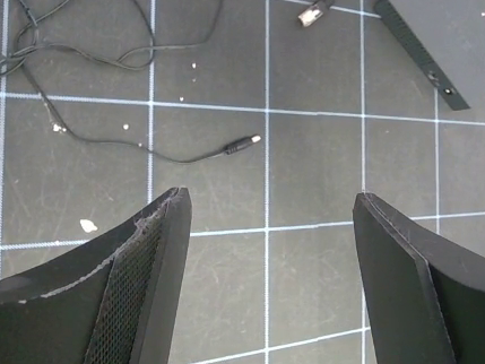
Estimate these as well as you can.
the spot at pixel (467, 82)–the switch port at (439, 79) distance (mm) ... 33
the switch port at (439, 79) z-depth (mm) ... 467
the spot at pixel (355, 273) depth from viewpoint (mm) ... 445
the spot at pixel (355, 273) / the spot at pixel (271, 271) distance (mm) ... 94
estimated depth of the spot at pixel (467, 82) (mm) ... 467
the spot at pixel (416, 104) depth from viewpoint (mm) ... 472
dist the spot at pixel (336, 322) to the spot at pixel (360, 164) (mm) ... 158
